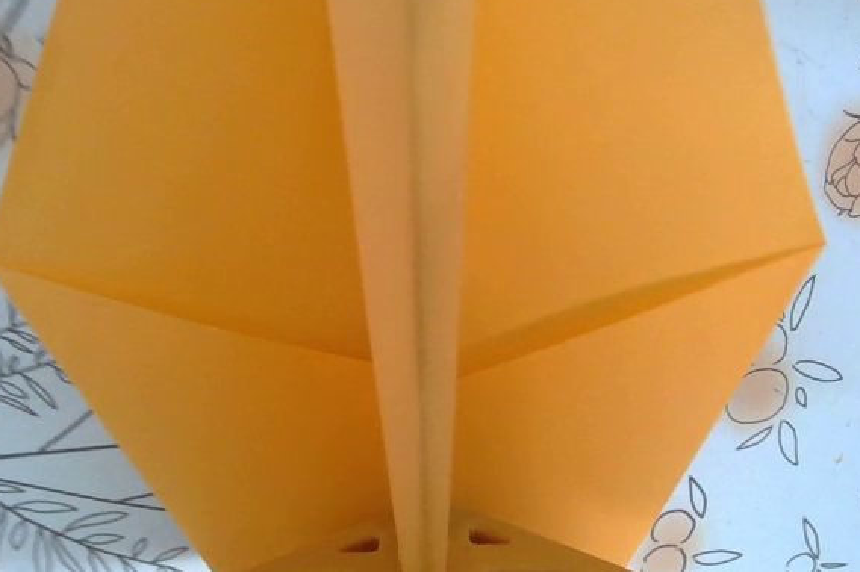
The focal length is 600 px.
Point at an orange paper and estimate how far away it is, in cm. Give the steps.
Position in the image: (333, 150)
Endpoints: (23, 310), (780, 310)
Size in the image = 780 - 23 = 757 px
Physical size ≈ 10.6 cm
Depth = focal length * physical size / size in the image = 600 * 10.6 / 757 = 8.4 cm
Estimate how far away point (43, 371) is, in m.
0.087
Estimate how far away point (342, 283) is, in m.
0.081
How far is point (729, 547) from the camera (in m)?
0.117
